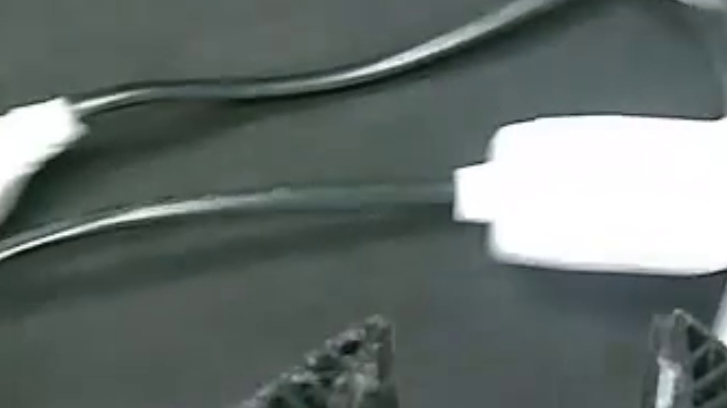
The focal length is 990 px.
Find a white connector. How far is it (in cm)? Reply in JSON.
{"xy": [614, 195], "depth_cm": 19.4}
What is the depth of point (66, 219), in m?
0.205
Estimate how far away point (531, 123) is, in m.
0.216
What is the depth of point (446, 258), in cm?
21.0
